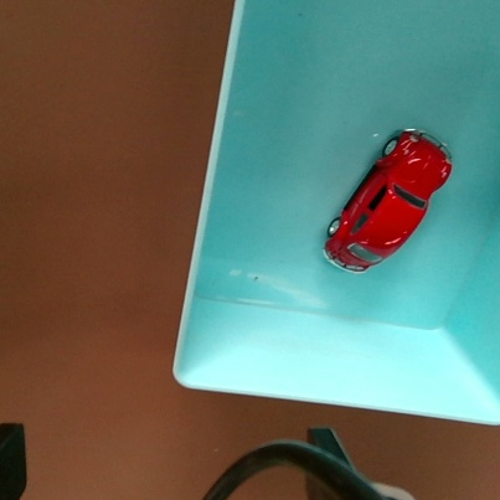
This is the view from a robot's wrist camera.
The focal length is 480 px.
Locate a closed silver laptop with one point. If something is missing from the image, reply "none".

none

